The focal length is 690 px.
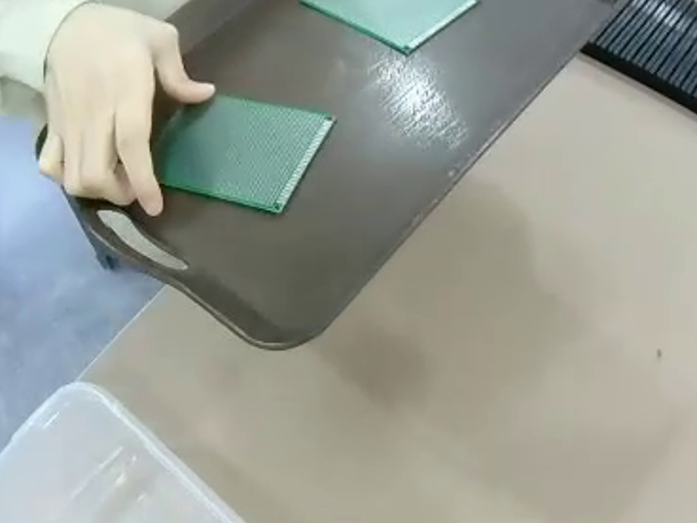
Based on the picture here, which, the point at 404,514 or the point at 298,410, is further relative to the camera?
the point at 298,410

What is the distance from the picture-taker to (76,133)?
15.92 inches

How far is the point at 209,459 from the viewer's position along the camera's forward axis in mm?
568

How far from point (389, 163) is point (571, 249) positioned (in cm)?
27.7

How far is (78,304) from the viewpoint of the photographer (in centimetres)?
171.2

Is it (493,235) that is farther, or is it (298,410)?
(493,235)

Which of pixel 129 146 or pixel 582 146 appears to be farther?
pixel 582 146

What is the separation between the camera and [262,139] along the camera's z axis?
1.462ft

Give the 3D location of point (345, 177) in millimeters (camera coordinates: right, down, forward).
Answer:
(-2, -53, 425)

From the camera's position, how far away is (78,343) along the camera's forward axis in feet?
5.424

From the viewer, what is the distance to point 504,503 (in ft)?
1.704

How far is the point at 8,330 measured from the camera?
1.696 metres

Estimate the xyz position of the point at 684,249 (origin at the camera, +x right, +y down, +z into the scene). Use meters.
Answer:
(0.326, -0.018, 0.611)

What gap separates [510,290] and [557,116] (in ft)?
0.727

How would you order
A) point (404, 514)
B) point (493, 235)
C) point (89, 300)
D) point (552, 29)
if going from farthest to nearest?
point (89, 300) → point (493, 235) → point (404, 514) → point (552, 29)

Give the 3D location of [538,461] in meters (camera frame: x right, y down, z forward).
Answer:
(0.157, 0.164, 0.532)

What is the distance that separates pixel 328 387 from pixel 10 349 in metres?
1.406

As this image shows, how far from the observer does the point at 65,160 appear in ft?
1.358

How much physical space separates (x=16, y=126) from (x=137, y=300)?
2.896 ft

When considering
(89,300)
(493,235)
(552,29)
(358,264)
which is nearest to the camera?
(358,264)

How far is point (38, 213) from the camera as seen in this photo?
6.157 ft

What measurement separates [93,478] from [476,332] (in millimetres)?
372

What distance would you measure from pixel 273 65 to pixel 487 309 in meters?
0.284
